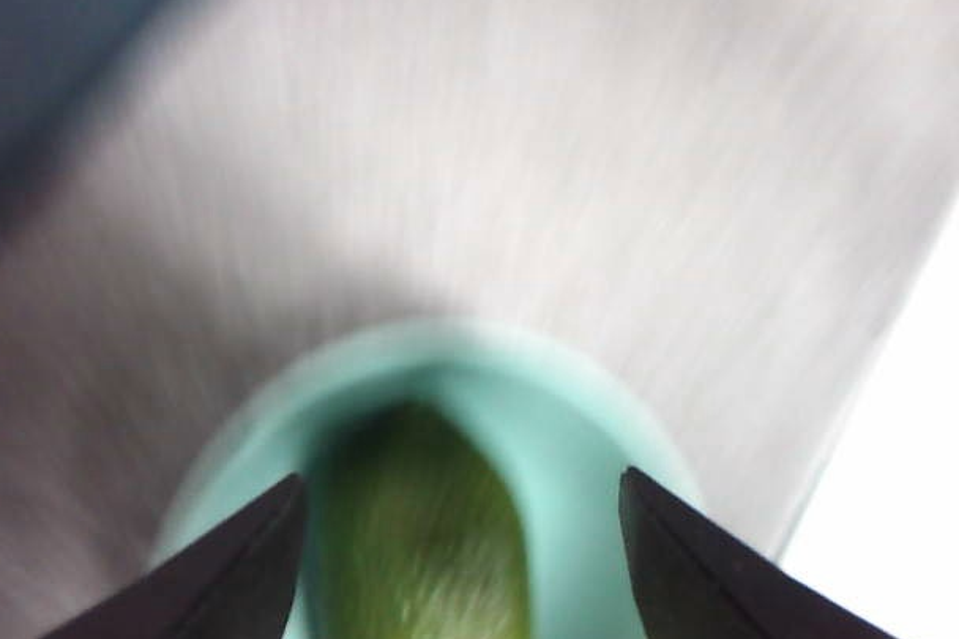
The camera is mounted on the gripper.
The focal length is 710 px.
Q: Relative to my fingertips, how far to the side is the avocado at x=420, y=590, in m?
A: Left 0.011 metres
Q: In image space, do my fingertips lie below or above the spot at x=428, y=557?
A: Above
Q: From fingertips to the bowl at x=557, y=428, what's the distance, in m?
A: 0.074 metres
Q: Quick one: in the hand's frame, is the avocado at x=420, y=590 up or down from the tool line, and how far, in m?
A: Down 0.035 metres
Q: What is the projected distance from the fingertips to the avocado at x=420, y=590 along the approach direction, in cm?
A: 1.6 centimetres
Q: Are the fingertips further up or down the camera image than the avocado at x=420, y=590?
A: Up
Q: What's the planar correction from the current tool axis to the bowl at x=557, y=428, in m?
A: Right 0.024 metres, then down 0.024 metres
